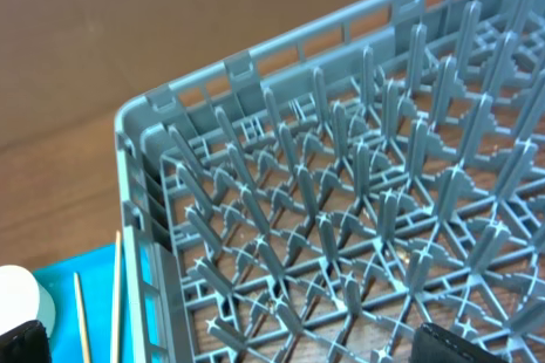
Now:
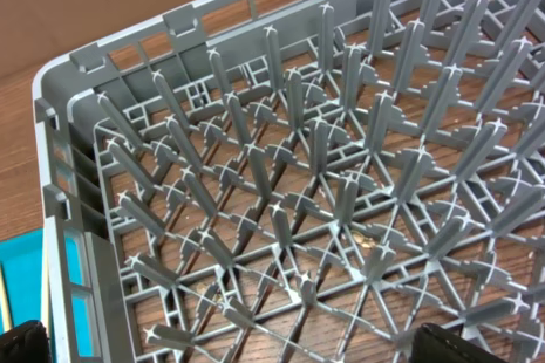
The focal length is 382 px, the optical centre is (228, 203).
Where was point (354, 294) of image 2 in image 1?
[398, 306]
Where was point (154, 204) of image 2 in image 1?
[212, 222]
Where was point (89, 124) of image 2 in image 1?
[158, 154]
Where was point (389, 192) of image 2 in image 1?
[430, 211]
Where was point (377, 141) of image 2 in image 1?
[417, 164]
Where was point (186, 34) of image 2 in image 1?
[243, 76]
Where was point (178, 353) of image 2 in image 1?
[233, 354]
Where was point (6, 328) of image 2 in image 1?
[81, 328]
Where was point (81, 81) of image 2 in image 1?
[153, 117]
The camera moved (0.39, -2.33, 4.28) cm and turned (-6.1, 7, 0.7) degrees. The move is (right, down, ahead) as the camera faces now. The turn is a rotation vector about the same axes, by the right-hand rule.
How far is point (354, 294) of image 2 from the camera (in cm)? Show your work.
Same point in image 1: (398, 306)
Lens distortion: small
Corrected for the turn = (398, 306) rotated by (6.1, -7, -0.7) degrees = (343, 258)
Shift in y = 258 - 294 = -36 px
Pixels from centre = 258 - 203 = 55 px
Depth = (focal length * move down - pixels from centre * move ahead) / shift = (382 * (-2.33) - 55 * 4.28) / (-36) = (-890.06 - 235.4) / (-36) = -1125.46 / (-36) = 31.3 cm
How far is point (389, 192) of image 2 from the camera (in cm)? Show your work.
Same point in image 1: (430, 211)
Lens distortion: small
Corrected for the turn = (430, 211) rotated by (6.1, -7, -0.7) degrees = (374, 169)
Shift in y = 169 - 192 = -23 px
Pixels from centre = 169 - 203 = -34 px
Depth = (focal length * move down - pixels from centre * move ahead) / shift = (382 * (-2.33) - (-34) * 4.28) / (-23) = (-890.06 - (-145.52)) / (-23) = -744.54 / (-23) = 32.4 cm
